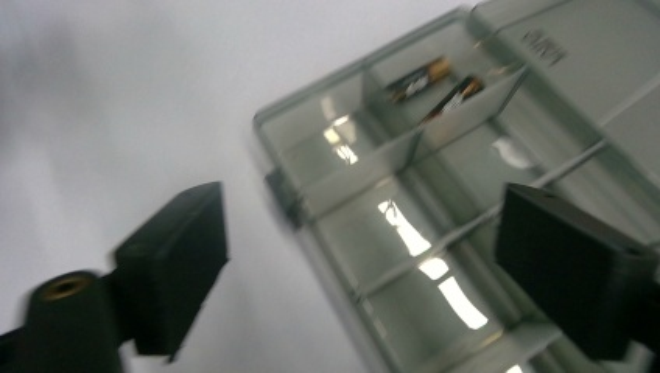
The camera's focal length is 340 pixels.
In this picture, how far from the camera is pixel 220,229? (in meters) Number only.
0.090
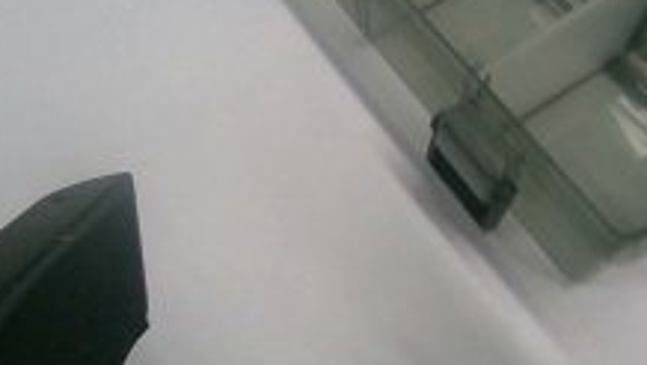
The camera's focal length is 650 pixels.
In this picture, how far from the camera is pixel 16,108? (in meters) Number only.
0.202
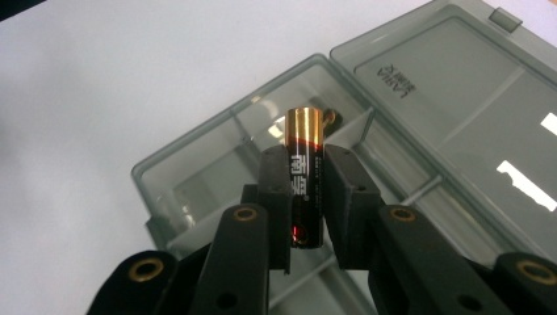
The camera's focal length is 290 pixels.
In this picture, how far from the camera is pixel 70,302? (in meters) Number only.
0.171
